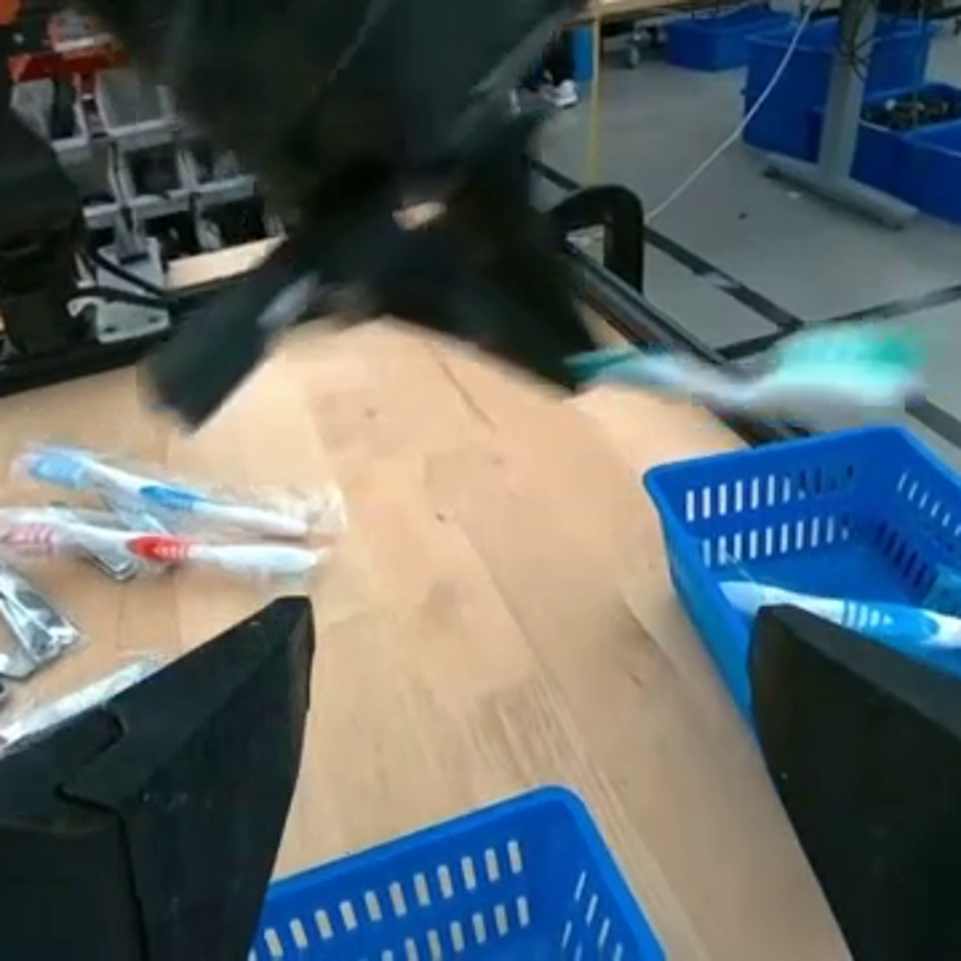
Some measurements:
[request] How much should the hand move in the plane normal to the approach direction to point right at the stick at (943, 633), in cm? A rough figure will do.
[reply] Move 16 cm right and 9 cm down.
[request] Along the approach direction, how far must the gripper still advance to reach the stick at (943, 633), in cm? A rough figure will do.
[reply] Looks like 15 cm.
